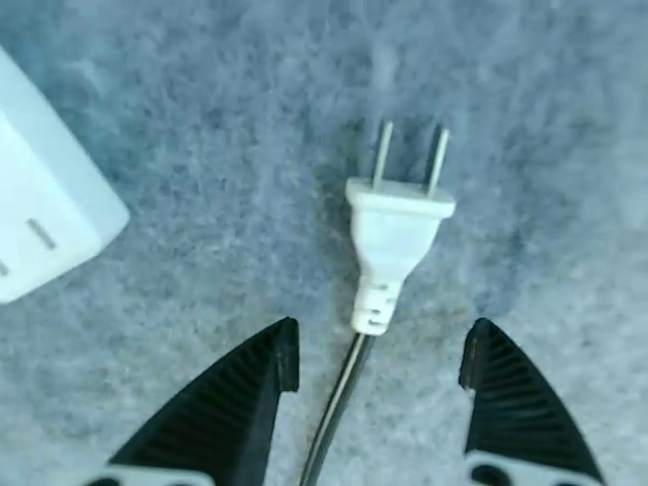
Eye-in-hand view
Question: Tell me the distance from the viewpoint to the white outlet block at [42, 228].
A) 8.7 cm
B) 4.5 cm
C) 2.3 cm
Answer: A) 8.7 cm

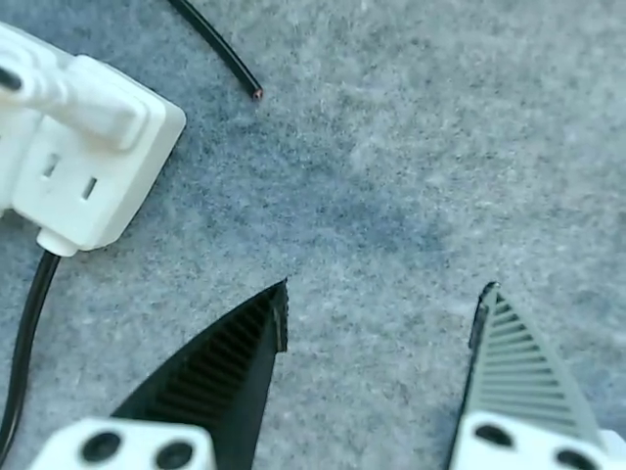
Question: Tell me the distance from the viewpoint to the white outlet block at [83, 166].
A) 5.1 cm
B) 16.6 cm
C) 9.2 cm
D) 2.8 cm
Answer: B) 16.6 cm

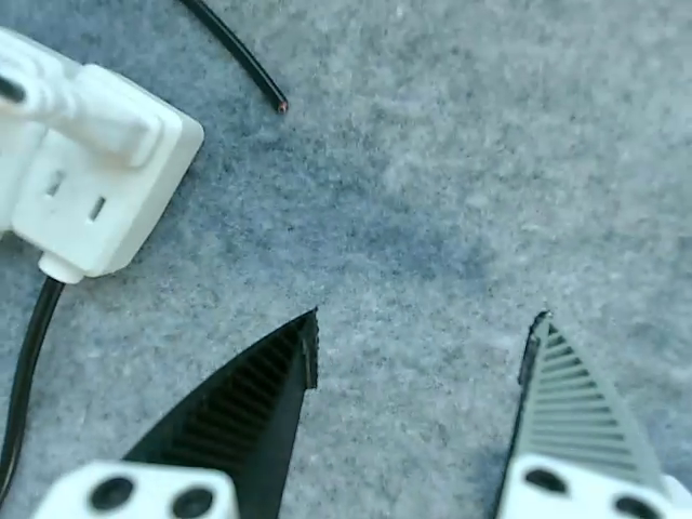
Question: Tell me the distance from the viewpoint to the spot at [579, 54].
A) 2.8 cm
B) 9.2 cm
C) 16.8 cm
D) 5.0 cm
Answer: C) 16.8 cm

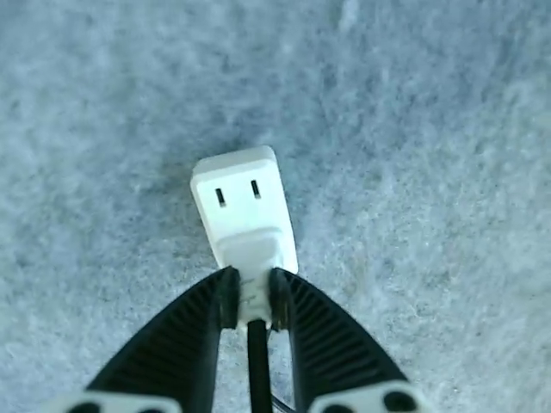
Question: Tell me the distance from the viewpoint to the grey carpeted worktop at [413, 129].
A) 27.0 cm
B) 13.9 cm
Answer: B) 13.9 cm

